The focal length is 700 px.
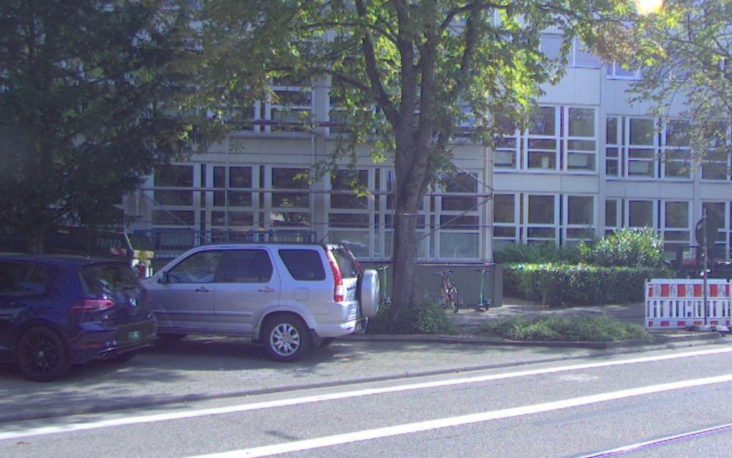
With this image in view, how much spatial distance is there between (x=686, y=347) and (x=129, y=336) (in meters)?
8.66

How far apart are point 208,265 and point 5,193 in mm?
4707

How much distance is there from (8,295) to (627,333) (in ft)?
31.3

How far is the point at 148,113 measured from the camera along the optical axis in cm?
1378

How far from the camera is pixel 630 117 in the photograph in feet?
115

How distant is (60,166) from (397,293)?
656 centimetres

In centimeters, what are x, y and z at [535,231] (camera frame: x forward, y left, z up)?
(3046, -742, -14)

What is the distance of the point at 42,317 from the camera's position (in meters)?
8.25

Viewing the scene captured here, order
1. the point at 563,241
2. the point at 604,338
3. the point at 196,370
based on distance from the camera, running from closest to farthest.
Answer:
the point at 196,370 < the point at 604,338 < the point at 563,241

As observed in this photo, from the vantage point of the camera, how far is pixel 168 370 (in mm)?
8733

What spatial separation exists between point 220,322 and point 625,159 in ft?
90.2

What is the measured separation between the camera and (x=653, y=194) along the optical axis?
3287cm

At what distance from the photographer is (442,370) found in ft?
30.1

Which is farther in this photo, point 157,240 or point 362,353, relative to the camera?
point 157,240

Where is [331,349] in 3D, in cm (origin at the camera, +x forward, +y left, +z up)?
(1058, 51, -175)

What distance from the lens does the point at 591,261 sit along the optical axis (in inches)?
890

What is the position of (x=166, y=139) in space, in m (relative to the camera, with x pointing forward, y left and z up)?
(12.82, 3.59, 1.54)

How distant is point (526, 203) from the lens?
36059 millimetres

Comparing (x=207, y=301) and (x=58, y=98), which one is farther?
(x=58, y=98)

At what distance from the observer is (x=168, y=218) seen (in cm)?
2468

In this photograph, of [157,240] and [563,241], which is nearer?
[157,240]

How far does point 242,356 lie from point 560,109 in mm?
24190

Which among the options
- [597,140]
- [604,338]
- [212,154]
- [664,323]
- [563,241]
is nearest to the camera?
[604,338]
